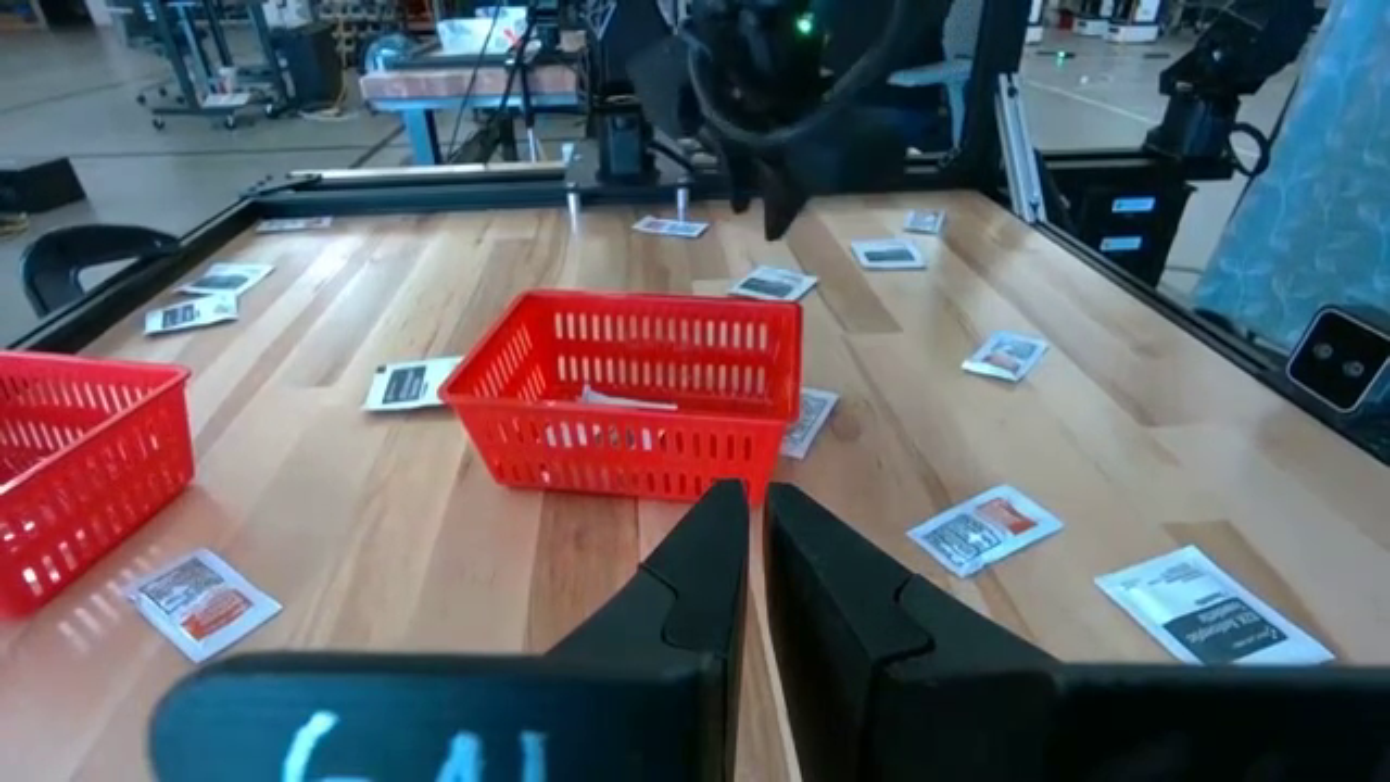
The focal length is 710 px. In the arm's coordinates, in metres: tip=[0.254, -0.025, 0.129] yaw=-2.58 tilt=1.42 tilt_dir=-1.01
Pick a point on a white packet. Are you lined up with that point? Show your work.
White packet: pixel (196, 598)
Spot straight below the gripper: below the picture
Gap right in the picture ≈ -0.217 m
Gap up in the picture ≈ 0.120 m
Picture right, in the arm's axes = (cos(yaw), sin(yaw)) = (cos(-2.58), sin(-2.58)) = (-0.846, -0.533)
Picture up, in the arm's axes = (-sin(yaw), cos(yaw)) = (0.533, -0.846)
Move = gap right × picture right + gap up × picture up = -0.217 × (-0.846, -0.533) + 0.120 × (0.533, -0.846) = (0.248, 0.014) m
Target = tip + move = (0.254, -0.025) + (0.248, 0.014) = (0.502, -0.011) m
Length of the move = √(0.248² + 0.014²) = 0.248 m
Lined up (within 0.02 m)? 0.248 ≥ 0.02, so no
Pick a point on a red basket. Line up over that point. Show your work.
Red basket: pixel (702, 355)
Spot straight below the gripper: below the picture
Gap right in the picture ≈ -0.012 m
Gap up in the picture ≈ 0.270 m
Picture right, in the arm's axes = (cos(yaw), sin(yaw)) = (cos(-2.58), sin(-2.58)) = (-0.846, -0.533)
Picture up, in the arm's axes = (-sin(yaw), cos(yaw)) = (0.533, -0.846)
Move = gap right × picture right + gap up × picture up = -0.012 × (-0.846, -0.533) + 0.270 × (0.533, -0.846) = (0.154, -0.222) m
Target = tip + move = (0.254, -0.025) + (0.154, -0.222) = (0.408, -0.247) m
Length of the move = √(0.154² + (-0.222)²) = 0.270 m
Already lined up (within 0.02 m)? 0.270 ≥ 0.02, so no
